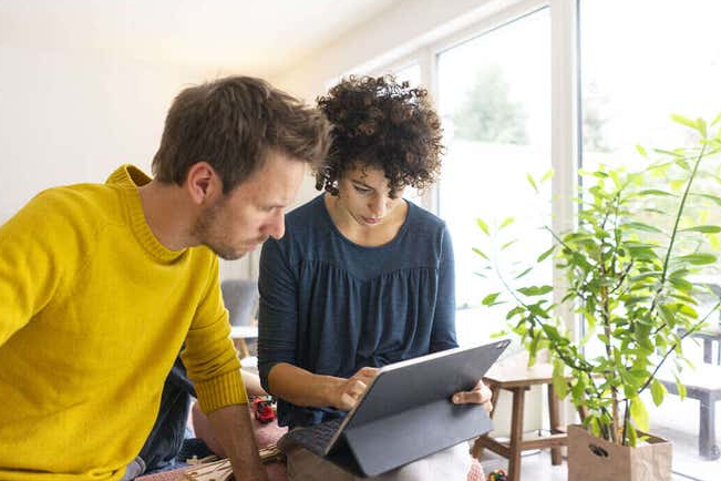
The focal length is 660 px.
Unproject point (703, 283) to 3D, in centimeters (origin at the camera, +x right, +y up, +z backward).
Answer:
(124, -15, -236)

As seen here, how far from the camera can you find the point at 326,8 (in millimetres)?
4304

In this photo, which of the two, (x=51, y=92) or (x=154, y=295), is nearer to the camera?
(x=154, y=295)

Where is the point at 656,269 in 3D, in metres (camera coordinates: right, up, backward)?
(0.80, -0.08, -1.77)

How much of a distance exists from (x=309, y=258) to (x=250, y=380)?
25.9 inches

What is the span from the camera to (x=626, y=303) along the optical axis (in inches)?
70.0

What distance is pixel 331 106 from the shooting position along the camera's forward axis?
1.55 m

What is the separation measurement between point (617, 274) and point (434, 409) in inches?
34.5

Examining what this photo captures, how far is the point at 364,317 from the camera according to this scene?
1.54m

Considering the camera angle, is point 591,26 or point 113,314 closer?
point 113,314

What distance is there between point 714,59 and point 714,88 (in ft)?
0.35

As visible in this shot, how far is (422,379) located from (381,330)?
43 centimetres

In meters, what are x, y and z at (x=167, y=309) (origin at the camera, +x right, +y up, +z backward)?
(-0.33, -0.12, -1.15)

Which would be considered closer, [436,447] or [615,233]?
[436,447]

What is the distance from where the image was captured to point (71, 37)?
512 centimetres

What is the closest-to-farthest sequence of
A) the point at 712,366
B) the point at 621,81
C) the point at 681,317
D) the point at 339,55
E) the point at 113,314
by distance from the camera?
1. the point at 113,314
2. the point at 681,317
3. the point at 712,366
4. the point at 621,81
5. the point at 339,55

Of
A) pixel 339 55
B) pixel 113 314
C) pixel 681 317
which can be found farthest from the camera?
pixel 339 55

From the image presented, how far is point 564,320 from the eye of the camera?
298 centimetres

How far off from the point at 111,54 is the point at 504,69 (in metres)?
3.67

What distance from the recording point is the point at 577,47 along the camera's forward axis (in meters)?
3.00

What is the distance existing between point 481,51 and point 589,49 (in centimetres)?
88

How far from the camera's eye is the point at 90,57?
566cm

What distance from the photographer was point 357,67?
4.68m
